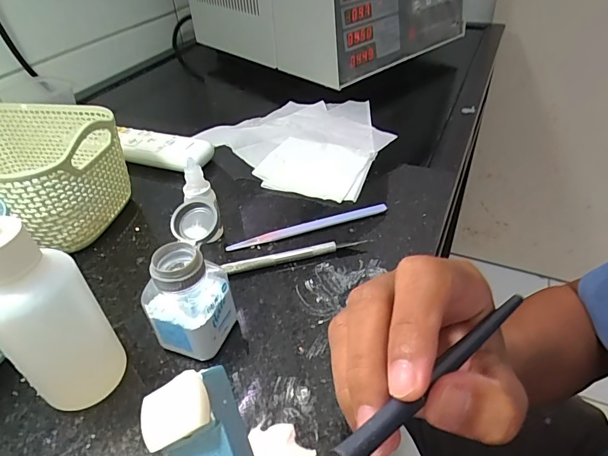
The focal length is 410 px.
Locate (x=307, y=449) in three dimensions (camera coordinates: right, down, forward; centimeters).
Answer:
(0.2, 11.5, 21.6)

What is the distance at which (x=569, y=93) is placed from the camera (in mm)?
998

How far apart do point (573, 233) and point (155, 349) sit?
1.24m

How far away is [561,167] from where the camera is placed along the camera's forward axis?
42.82 inches

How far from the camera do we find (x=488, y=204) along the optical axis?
1.23 metres

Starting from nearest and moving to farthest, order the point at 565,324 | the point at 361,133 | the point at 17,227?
1. the point at 17,227
2. the point at 565,324
3. the point at 361,133

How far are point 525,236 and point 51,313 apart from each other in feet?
4.24

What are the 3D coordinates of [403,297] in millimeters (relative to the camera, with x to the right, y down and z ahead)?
(36, 25, 148)

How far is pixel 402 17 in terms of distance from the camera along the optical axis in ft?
2.03

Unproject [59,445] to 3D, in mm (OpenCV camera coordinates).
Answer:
(-132, 117, 223)

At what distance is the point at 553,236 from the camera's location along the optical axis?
1192mm

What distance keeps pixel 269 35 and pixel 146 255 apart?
51.7 centimetres

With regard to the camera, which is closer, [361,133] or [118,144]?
[118,144]

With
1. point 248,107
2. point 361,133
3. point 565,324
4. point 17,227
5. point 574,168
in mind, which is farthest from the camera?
point 574,168

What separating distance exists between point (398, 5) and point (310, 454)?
60.6 centimetres

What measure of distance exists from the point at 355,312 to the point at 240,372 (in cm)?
12.3

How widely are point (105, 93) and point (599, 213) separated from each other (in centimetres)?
121.1

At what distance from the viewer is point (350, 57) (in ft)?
1.87

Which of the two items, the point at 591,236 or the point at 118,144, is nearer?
the point at 118,144

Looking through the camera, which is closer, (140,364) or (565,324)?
(140,364)

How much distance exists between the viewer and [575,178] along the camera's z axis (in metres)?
1.09

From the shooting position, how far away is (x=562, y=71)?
97.8 cm

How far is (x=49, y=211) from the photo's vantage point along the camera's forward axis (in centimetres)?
30.3
